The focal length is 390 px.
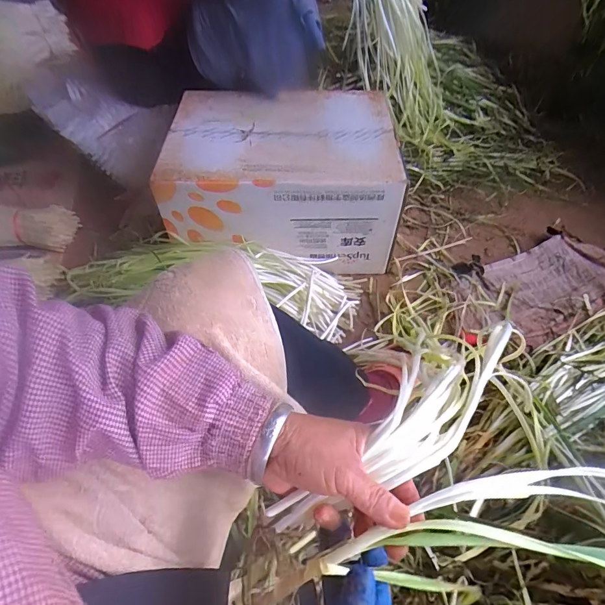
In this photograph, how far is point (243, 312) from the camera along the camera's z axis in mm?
337

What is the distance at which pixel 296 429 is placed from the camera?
259 mm

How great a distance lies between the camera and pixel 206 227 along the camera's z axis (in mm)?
717

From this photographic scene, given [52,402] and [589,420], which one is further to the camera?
[589,420]

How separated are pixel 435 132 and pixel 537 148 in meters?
0.311

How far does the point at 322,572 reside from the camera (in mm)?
251

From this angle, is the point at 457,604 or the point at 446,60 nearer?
the point at 457,604

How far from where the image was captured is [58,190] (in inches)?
38.61

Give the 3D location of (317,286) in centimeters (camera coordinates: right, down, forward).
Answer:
(2.9, -3.0, 73.9)

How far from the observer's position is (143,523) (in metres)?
0.286

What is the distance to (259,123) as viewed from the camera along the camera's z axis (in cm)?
76.5

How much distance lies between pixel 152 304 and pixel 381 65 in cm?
100.5

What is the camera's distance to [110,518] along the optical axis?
27.3 cm

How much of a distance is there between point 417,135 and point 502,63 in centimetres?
39.5

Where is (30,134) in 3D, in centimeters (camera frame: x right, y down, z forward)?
(-70.5, -43.6, 100.6)

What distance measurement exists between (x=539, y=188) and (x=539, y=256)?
27.4 cm

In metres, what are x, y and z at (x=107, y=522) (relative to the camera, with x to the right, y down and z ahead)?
(-0.137, 0.154, 0.272)

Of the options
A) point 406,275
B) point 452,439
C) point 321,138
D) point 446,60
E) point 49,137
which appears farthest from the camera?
point 446,60

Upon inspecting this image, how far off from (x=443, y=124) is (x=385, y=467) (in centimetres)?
101.7

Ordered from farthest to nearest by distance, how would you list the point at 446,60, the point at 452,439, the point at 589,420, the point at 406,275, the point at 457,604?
the point at 446,60 → the point at 406,275 → the point at 589,420 → the point at 457,604 → the point at 452,439

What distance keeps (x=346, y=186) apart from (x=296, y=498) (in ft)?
1.704

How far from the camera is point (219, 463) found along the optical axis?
0.869 feet

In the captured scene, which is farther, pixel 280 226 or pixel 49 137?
pixel 49 137
